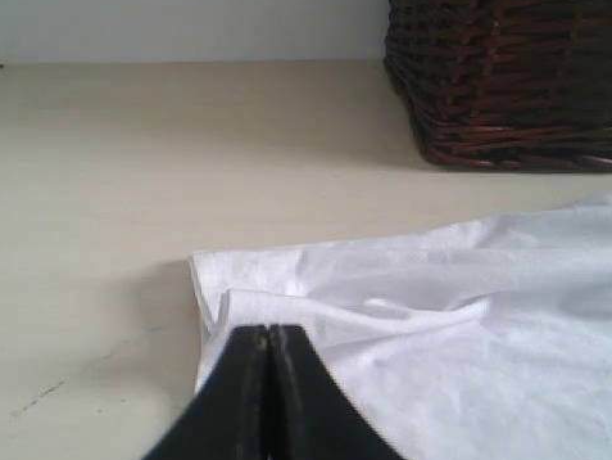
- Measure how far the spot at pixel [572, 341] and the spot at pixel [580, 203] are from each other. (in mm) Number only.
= 151
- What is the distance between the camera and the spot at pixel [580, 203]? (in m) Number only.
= 0.474
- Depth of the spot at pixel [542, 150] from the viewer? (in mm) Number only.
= 502
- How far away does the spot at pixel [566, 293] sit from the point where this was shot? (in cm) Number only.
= 37.9
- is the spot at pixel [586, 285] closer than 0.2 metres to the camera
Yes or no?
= no
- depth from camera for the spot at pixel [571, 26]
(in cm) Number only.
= 43.2
